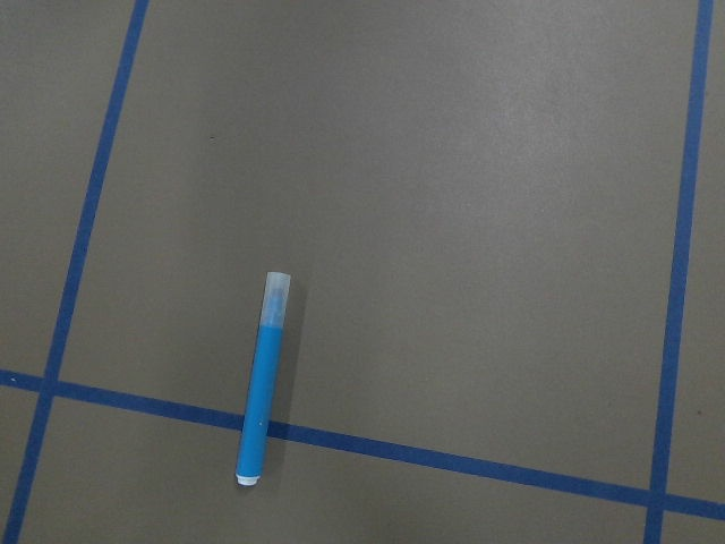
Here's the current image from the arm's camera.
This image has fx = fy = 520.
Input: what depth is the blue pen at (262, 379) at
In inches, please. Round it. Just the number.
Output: 13
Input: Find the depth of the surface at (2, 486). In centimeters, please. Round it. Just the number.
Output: 34
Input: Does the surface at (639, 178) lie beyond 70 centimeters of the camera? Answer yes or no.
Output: no
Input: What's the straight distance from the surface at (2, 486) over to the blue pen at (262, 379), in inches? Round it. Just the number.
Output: 7
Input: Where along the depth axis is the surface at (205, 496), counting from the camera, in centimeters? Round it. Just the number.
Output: 33
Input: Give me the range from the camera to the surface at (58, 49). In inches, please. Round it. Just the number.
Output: 15
